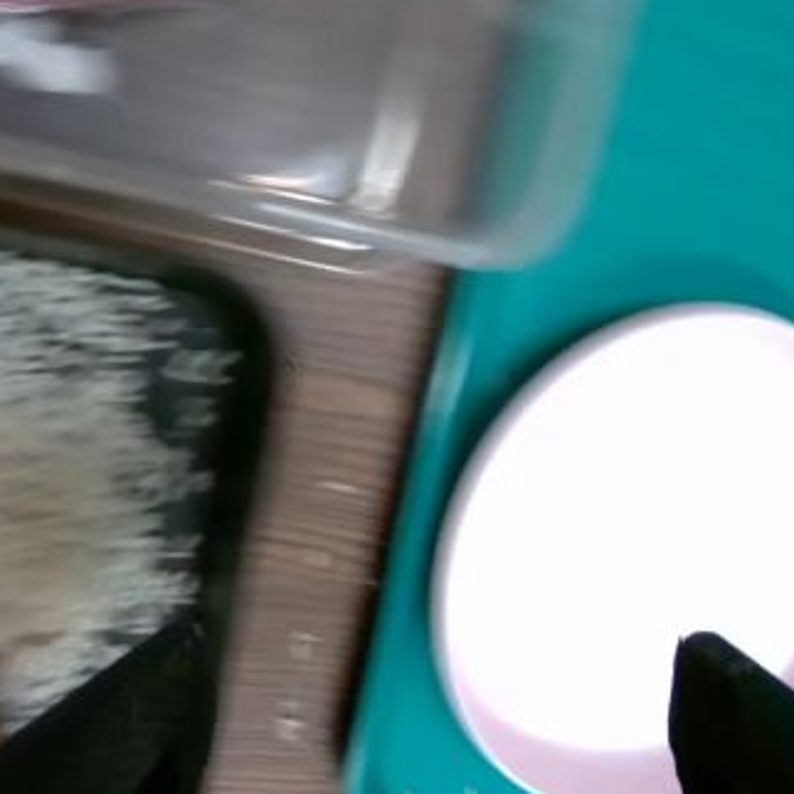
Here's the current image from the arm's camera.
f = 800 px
Straight-line range from the fingertips to the pink plate seen at (671, 511): 218 millimetres.
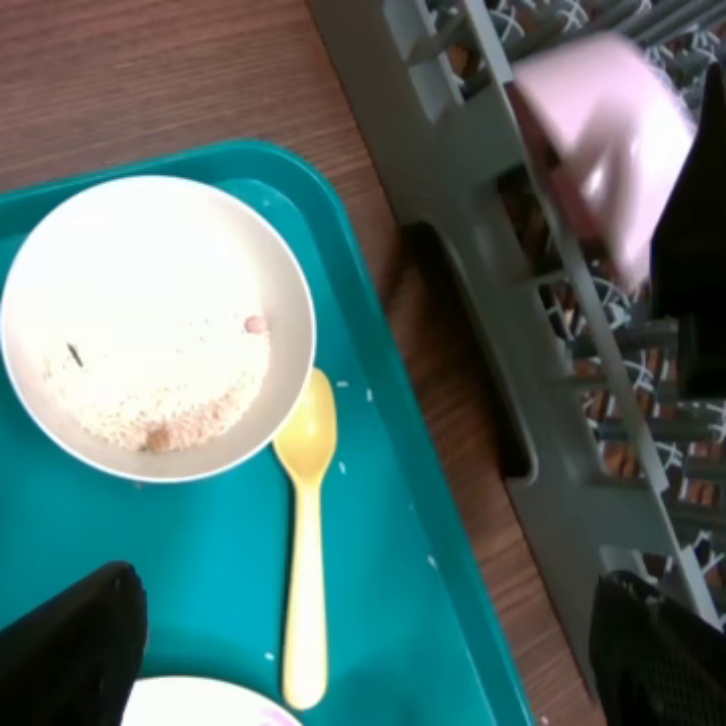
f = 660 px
Straight-line range from the fingertips to the yellow spoon seen at (309, 434): 221 millimetres.
